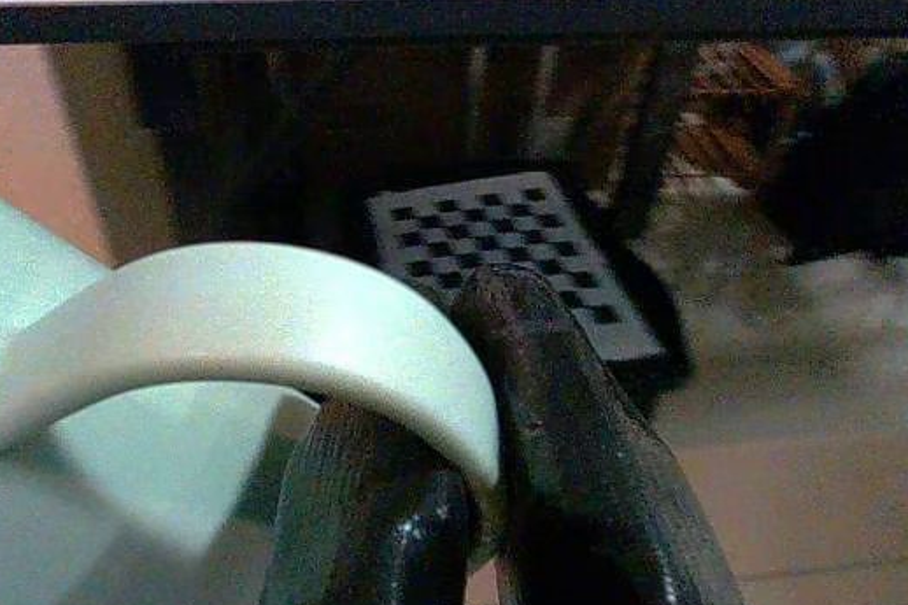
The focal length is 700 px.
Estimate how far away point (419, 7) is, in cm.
29.2
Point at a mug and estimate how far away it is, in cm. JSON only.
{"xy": [25, 548], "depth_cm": 7.6}
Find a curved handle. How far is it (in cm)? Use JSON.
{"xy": [309, 320], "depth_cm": 6.2}
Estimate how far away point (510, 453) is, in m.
0.06
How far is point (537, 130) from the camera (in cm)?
119.2
